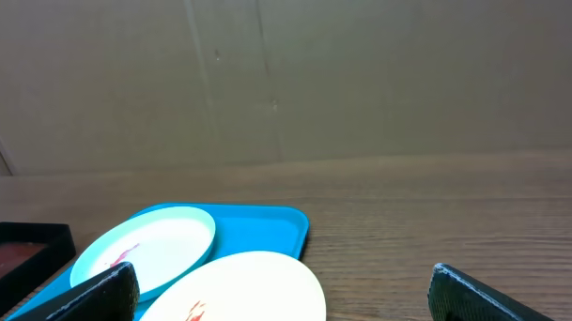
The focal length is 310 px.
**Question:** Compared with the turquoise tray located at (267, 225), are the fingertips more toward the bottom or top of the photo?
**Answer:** The fingertips are nearer the bottom of the photo than the turquoise tray located at (267, 225).

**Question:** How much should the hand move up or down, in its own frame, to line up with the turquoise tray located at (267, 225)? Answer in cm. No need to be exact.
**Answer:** The TCP, moving up or down in the gripper's frame to center on the turquoise tray located at (267, 225), needs to go 19 centimeters down.

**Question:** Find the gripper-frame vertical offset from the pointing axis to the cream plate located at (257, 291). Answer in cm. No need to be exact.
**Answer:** In the tool frame, the vertical correction needed to align with the cream plate located at (257, 291) is 18 centimeters down.

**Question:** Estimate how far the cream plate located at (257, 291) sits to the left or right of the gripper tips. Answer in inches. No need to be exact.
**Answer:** 1 inch left.

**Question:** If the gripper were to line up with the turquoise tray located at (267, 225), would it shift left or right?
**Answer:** Left.

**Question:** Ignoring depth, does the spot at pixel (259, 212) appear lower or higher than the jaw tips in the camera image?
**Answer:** In the camera image, the spot at pixel (259, 212) appears higher than the jaw tips.

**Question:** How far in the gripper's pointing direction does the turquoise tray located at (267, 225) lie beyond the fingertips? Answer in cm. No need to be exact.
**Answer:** 29 centimeters.

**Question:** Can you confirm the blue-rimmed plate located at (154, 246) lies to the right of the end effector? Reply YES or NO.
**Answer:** NO.

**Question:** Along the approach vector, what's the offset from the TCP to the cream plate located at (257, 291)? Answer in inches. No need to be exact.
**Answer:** 6 inches.

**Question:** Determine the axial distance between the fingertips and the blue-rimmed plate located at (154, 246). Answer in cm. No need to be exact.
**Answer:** 28 centimeters.

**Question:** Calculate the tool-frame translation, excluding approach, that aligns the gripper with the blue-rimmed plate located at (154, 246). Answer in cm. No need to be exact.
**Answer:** It's 19 centimeters to the left and 21 centimeters down.

